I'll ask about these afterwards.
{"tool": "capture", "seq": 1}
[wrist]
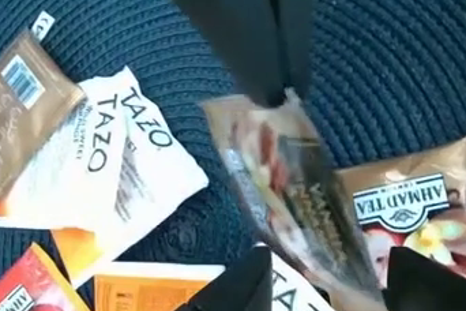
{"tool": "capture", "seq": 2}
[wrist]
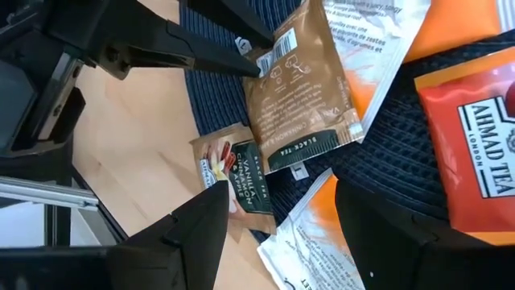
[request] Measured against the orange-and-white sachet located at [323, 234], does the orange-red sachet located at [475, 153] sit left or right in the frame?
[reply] right
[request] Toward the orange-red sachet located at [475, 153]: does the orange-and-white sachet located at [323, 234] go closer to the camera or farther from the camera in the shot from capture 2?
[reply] closer
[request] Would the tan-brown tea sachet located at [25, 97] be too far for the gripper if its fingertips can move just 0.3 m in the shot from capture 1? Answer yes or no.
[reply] no
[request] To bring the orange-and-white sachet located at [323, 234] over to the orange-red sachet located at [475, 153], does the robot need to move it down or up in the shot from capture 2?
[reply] up
